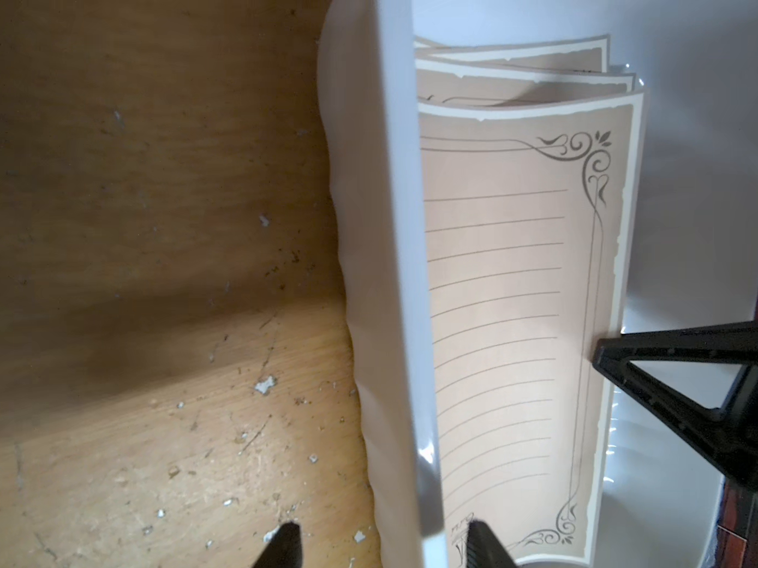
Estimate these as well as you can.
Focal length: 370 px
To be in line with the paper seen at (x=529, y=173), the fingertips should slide 72 millimetres right.
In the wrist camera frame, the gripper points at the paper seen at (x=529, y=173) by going up.
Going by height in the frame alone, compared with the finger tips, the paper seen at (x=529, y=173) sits higher.
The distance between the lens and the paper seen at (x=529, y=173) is 174 millimetres.
